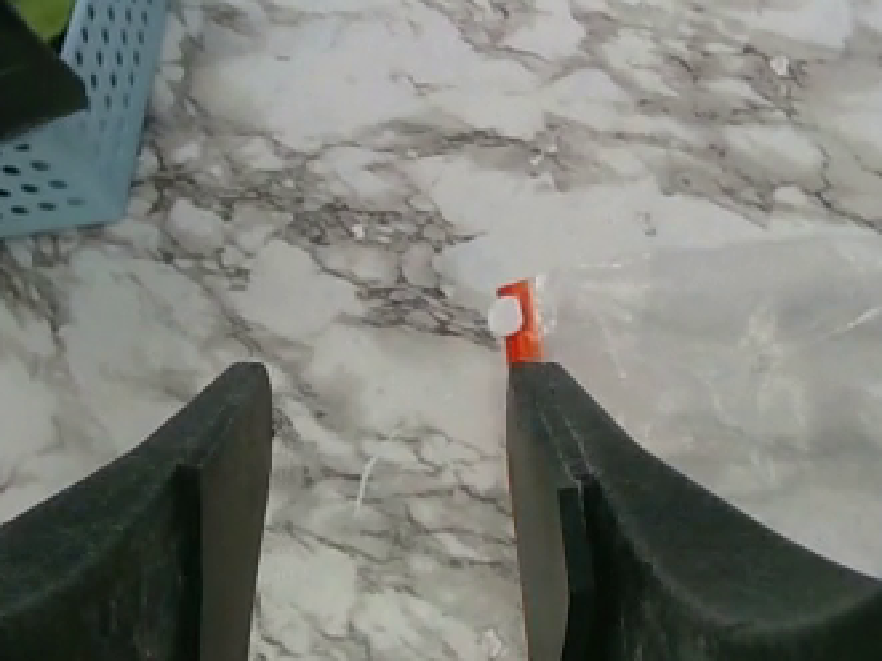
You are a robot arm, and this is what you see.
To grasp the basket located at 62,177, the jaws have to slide left.
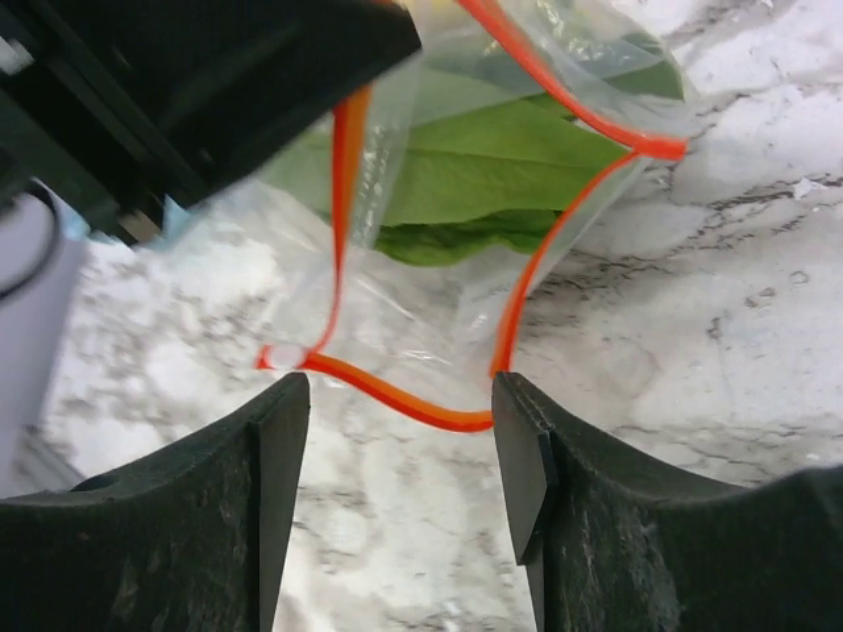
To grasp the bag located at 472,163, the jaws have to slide right.
